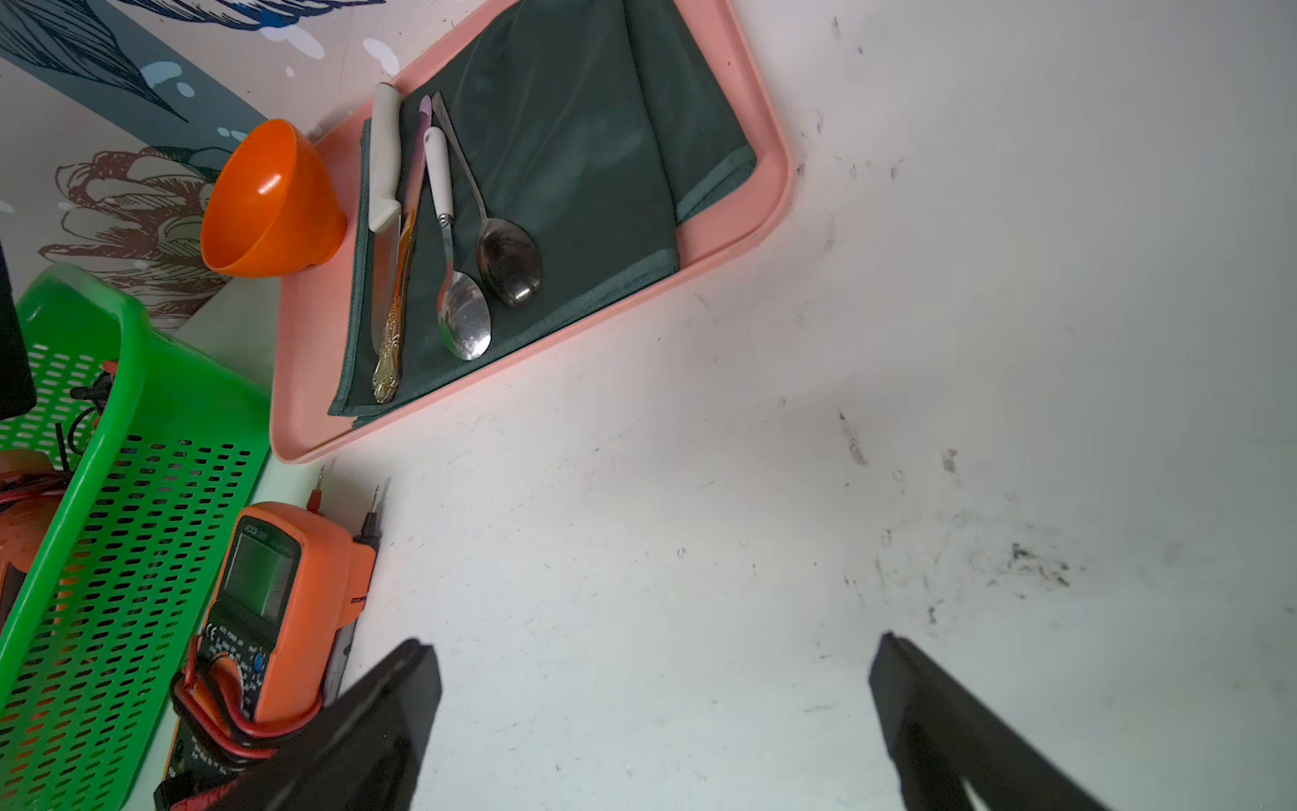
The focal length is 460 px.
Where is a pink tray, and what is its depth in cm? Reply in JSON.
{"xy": [736, 224], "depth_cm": 22.1}
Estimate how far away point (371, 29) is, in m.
0.367
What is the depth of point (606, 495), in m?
0.221
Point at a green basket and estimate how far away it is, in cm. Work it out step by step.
Position in the image: (115, 595)
Edges: (134, 299), (134, 778)
Span in the image = 778 − 299 = 479 px
Actual span ≈ 31.2 cm
Distance from the camera = focal length × actual span / span in the image = 460 × 31.2 / 479 = 30.0 cm
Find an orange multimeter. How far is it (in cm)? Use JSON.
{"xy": [294, 578], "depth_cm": 23.6}
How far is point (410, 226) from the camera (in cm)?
32.0
